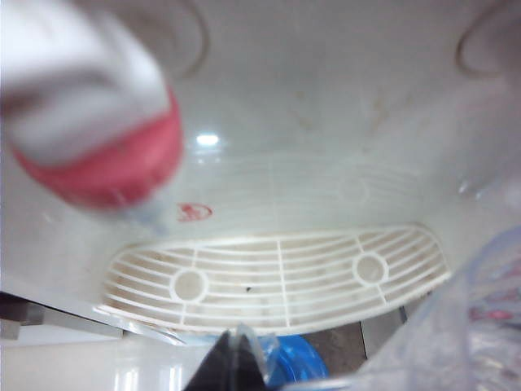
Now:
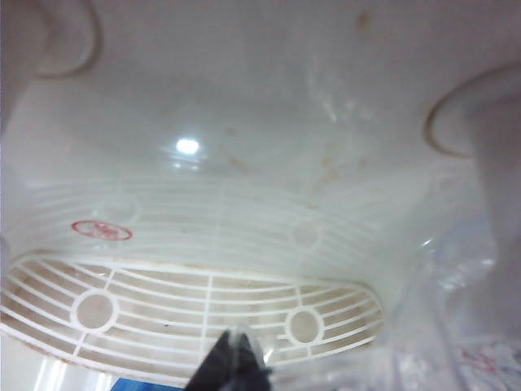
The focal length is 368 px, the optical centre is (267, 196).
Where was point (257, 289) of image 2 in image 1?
[321, 245]
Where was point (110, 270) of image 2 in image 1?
[193, 250]
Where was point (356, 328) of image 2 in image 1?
[416, 263]
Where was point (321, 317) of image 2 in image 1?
[384, 258]
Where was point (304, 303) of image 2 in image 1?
[365, 249]
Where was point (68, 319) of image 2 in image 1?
[169, 296]
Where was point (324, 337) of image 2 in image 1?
[390, 275]
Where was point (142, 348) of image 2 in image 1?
[234, 309]
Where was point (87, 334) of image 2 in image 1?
[187, 305]
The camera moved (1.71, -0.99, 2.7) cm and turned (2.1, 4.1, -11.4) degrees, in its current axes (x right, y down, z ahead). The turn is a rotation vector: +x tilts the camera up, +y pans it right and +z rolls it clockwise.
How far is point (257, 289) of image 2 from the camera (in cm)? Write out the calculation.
Same point in image 1: (321, 245)
Lens distortion: small
Without the rotation = (321, 245) rotated by (-2.1, -4.1, 11.4) degrees = (283, 265)
Shift in x = 283 - 257 = 26 px
Pixels from centre = 283 - 267 = 16 px
Depth = (focal length * move right - pixels from centre * move ahead) / shift = (368 * 1.71 - 16 * 2.7) / 26 = (629.28 - 43.2) / 26 = 586.08 / 26 = 22.5 cm
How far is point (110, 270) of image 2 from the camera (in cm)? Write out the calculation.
Same point in image 1: (193, 250)
Lens distortion: small
Without the rotation = (193, 250) rotated by (-2.1, -4.1, 11.4) degrees = (154, 246)
Shift in x = 154 - 110 = 44 px
Pixels from centre = 154 - 267 = -113 px
Depth = (focal length * move right - pixels from centre * move ahead) / shift = (368 * 1.71 - (-113) * 2.7) / 44 = (629.28 - (-305.1)) / 44 = 934.38 / 44 = 21.2 cm
